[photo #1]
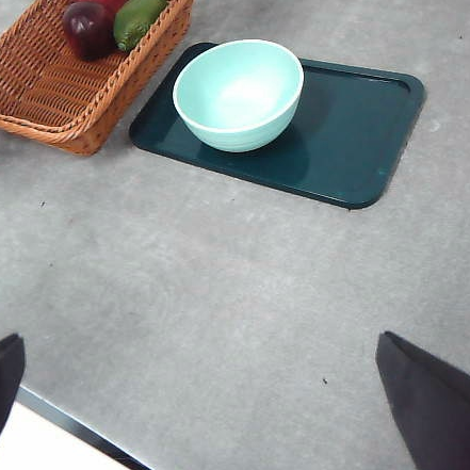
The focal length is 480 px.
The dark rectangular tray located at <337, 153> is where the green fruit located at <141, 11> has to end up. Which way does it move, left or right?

Right

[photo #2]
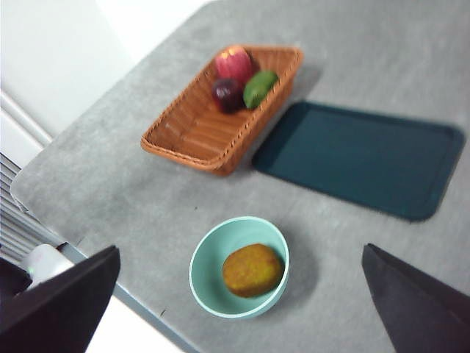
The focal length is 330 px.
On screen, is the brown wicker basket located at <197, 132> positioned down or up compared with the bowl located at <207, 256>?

Up

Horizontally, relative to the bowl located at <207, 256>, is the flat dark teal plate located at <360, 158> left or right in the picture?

Right

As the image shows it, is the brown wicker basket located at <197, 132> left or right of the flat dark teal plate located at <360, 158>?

Left

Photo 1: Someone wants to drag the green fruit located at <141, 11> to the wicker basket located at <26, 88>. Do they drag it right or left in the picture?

Left

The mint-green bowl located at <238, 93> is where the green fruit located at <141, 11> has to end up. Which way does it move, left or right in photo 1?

Right

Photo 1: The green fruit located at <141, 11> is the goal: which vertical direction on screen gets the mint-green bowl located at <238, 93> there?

Up

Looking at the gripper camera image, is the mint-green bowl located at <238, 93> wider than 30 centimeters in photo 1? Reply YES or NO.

NO

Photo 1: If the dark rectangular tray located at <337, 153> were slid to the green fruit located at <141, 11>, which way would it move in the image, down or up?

Up

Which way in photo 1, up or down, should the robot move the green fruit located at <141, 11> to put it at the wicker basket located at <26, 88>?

Down

